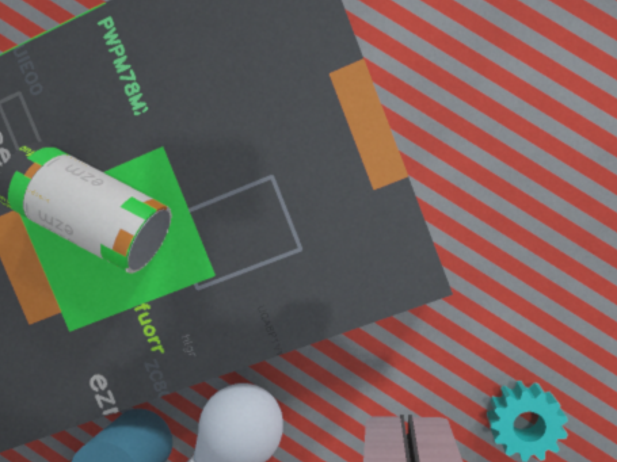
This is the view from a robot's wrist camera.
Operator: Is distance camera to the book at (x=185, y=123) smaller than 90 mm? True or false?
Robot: False.
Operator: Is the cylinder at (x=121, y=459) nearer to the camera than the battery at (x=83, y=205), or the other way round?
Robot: battery
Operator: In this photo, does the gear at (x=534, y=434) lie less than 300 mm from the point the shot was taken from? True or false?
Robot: True.
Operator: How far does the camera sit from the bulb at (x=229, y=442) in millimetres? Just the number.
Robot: 188
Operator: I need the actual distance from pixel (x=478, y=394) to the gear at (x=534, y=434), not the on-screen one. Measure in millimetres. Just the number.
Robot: 25
